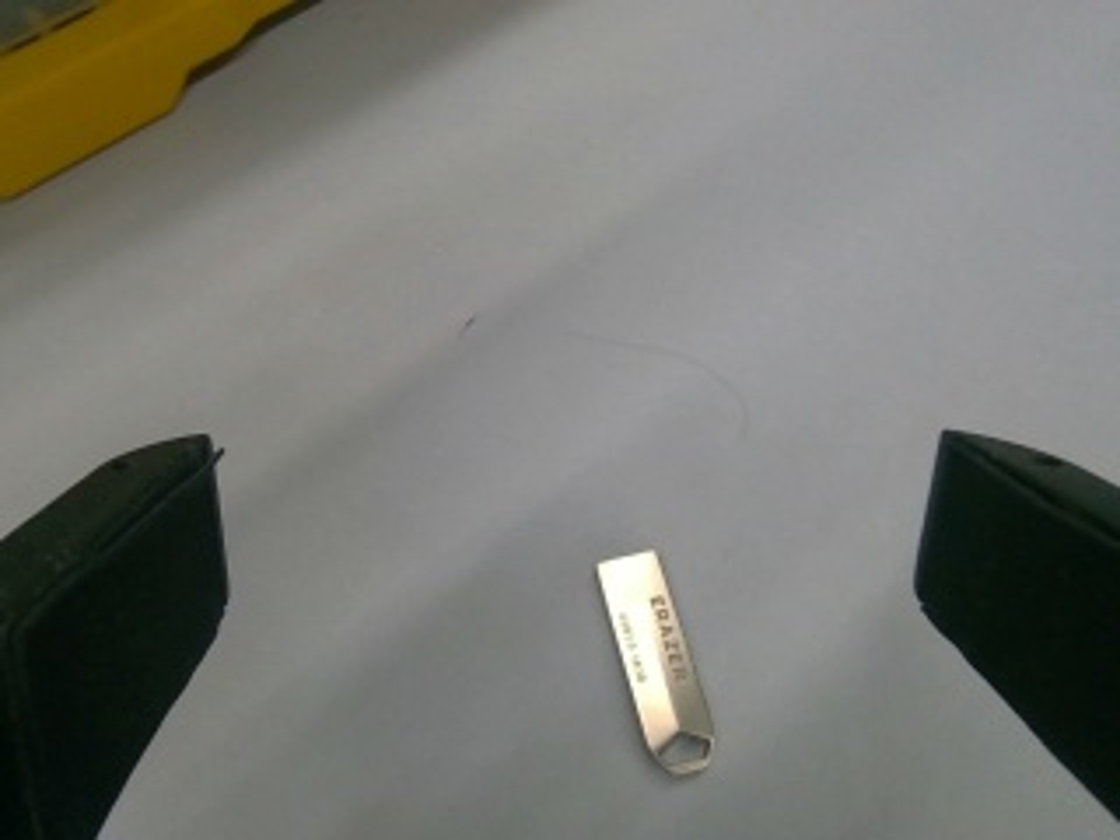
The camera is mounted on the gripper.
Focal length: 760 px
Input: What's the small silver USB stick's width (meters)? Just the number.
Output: 0.013
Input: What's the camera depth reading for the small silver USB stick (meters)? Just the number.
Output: 0.137
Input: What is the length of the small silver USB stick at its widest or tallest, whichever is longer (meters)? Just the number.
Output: 0.038
